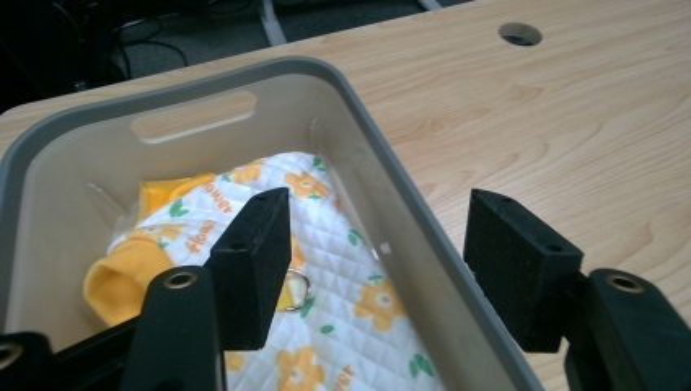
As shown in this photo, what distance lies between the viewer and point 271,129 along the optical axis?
26.9cm

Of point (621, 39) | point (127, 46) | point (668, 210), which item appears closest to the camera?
point (668, 210)

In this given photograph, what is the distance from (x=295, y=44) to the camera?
398 mm

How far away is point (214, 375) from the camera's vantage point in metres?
0.048

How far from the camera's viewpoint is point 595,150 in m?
0.308

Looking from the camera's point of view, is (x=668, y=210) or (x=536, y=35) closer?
(x=668, y=210)

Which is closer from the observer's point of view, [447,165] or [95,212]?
[95,212]

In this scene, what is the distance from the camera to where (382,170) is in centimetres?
20.0

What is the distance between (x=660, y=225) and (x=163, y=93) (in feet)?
1.195

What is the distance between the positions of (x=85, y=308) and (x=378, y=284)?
0.557 feet

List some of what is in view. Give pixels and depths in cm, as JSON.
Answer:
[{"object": "grey bin", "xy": [391, 184], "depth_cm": 19.3}, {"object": "floral quilted garment", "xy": [326, 325], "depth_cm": 19.9}]

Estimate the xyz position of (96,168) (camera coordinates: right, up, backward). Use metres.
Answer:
(-0.164, 0.018, -0.231)

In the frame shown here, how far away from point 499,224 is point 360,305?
130mm

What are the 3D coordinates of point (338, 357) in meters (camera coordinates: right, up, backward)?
(-0.004, -0.086, -0.188)

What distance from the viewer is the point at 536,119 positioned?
0.330 metres

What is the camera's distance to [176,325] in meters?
0.056

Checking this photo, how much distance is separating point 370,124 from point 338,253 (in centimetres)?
7.8

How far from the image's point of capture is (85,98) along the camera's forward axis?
340 mm
